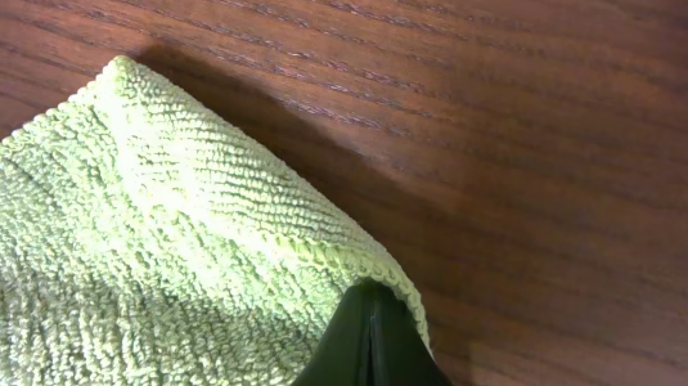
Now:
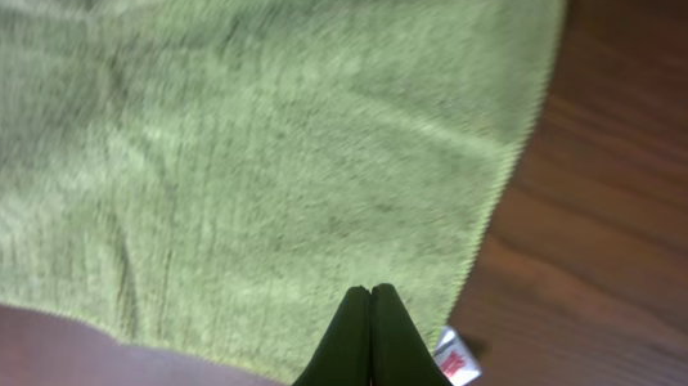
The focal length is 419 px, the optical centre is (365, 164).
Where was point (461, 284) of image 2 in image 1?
out of view
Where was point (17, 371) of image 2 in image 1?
out of view
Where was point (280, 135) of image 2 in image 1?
out of view
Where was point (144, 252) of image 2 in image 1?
out of view
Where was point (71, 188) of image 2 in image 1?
out of view
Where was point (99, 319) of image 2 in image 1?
out of view
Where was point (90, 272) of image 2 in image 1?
out of view
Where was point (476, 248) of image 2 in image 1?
out of view
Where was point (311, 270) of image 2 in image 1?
out of view
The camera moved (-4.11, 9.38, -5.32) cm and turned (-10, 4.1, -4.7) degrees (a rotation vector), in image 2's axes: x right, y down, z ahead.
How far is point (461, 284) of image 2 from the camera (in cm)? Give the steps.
Match in image 1: out of view, so can't triangulate
Depth: about 19.4 cm
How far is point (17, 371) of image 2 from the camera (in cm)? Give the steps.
Match in image 1: out of view, so can't triangulate
Depth: about 23.3 cm
